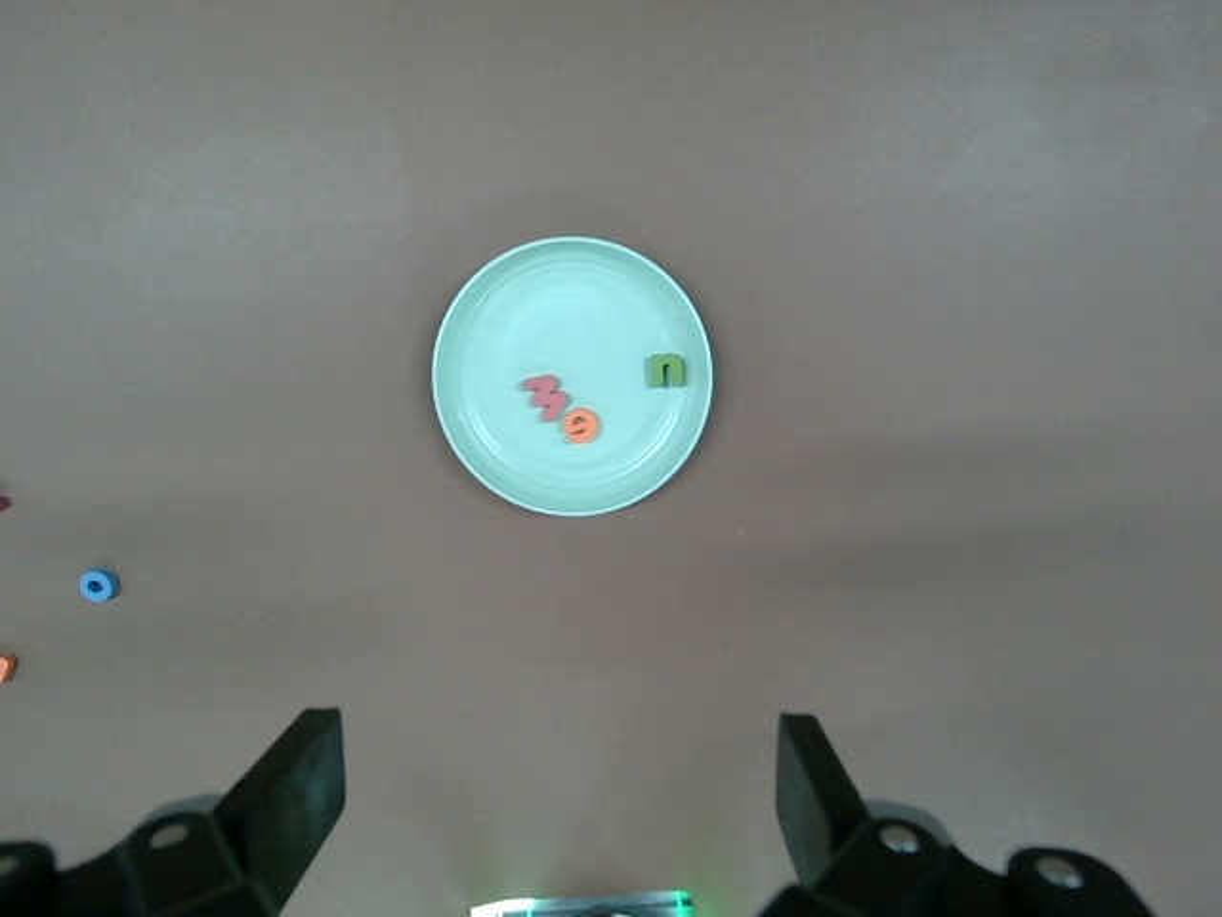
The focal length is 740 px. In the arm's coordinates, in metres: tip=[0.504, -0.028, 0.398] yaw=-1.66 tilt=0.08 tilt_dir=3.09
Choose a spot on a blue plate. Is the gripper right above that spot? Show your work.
Blue plate: pixel (575, 310)
Where the gripper would land: (594, 438)
Offset right in the image ~ -0.011 m
Offset up in the image ~ 0.093 m
Image right, in the arm's axes = (cos(yaw), sin(yaw)) = (cos(-1.66), sin(-1.66)) = (-0.089, -0.996)
Image up, in the arm's axes = (-sin(yaw), cos(yaw)) = (0.996, -0.089)
Move = offset right * image right + offset up * image up = -0.011 * (-0.089, -0.996) + 0.093 * (0.996, -0.089) = (0.094, 0.003) m
New position = tip + move = (0.504, -0.028) + (0.094, 0.003) = (0.598, -0.025) m
Distance to move = sqrt(0.094**2 + 0.003**2) = 0.094 m
Lined up (within 0.02 m)? 0.094 >= 0.02, so no
